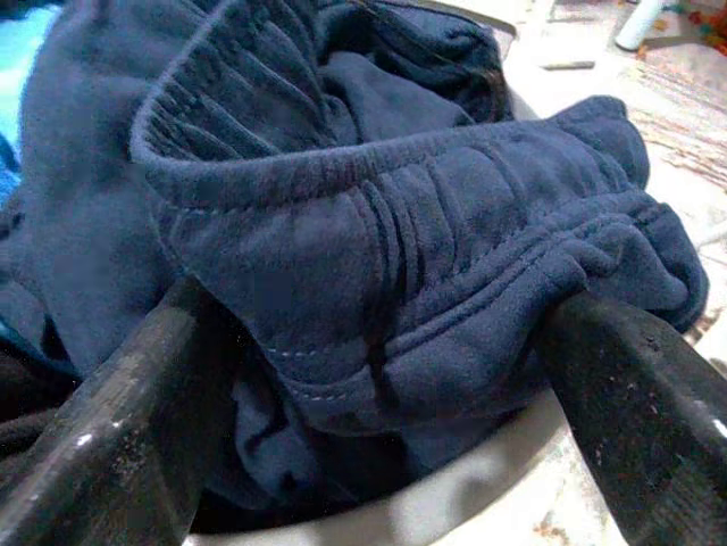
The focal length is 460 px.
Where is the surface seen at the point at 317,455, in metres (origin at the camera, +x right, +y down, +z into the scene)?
(-0.011, 0.041, 0.104)

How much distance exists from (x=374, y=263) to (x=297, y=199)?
18mm

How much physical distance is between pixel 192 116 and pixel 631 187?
11.5 centimetres

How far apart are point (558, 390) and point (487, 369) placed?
0.048 feet

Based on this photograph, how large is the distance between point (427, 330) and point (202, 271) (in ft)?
0.14

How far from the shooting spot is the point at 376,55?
19.2 cm

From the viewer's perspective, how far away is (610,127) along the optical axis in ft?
0.47

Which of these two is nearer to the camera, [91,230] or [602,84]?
[91,230]

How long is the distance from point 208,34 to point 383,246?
0.183 ft

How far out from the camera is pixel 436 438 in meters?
0.12

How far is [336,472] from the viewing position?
0.11 m

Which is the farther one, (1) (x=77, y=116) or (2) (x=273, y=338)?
(1) (x=77, y=116)

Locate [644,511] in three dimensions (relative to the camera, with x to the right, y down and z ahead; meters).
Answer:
(0.040, 0.035, 0.067)

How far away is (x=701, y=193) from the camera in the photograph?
1.12m

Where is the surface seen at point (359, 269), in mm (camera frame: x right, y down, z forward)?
(-1, -1, 79)

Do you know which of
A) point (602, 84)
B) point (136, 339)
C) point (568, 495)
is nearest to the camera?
point (136, 339)

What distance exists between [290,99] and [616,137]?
0.330ft

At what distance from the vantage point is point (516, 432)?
4.92 inches

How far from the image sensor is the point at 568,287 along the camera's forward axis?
0.307ft

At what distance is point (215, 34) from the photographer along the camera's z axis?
0.09 metres

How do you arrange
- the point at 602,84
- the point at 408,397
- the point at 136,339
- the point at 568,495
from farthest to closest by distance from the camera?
the point at 602,84, the point at 568,495, the point at 408,397, the point at 136,339

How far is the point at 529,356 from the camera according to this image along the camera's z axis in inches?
3.94
